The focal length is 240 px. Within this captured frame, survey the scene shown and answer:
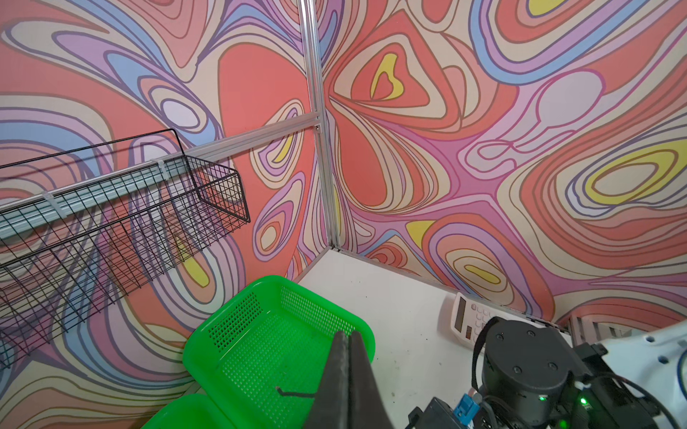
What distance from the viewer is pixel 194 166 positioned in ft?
1.49

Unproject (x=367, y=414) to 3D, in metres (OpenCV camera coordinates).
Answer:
(0.005, 0.046, 0.058)

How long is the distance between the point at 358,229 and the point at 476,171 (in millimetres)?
433

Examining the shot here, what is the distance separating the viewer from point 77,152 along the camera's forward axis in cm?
35.9

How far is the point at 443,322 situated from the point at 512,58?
0.57 meters

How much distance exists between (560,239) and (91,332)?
0.94m

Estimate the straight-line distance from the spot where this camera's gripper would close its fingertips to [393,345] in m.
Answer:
0.57

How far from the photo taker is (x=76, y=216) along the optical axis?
0.37m

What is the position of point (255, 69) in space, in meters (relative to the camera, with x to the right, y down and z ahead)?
(-0.212, -0.311, 0.563)

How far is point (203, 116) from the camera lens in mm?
493

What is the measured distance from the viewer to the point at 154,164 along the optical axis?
1.307 ft

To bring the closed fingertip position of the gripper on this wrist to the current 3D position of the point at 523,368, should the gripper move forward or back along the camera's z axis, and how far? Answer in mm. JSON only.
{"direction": "forward", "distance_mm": 106}

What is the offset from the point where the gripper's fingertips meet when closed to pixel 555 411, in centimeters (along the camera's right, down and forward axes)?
(19.6, 12.4, 12.9)

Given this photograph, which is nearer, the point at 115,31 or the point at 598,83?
the point at 115,31

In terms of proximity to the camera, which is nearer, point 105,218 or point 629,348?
point 629,348

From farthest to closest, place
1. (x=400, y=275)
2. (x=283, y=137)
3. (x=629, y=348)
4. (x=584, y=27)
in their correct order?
(x=400, y=275) > (x=283, y=137) > (x=584, y=27) > (x=629, y=348)

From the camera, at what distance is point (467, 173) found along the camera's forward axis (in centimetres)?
59.4

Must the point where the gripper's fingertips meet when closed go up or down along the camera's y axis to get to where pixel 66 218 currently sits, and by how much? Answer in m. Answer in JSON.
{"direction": "up", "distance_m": 0.040}

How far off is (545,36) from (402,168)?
36.8 cm

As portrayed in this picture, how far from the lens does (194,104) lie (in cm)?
47.5

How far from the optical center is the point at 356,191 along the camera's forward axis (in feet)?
2.66

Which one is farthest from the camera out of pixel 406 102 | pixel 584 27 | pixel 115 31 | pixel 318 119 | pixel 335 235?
pixel 335 235

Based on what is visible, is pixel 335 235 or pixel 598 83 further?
pixel 335 235

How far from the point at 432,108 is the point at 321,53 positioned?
34.3cm

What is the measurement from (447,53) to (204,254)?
67.6 centimetres

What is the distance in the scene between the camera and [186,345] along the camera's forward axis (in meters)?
0.52

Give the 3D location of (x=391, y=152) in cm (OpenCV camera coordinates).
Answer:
(13.1, -15.4, 67.8)
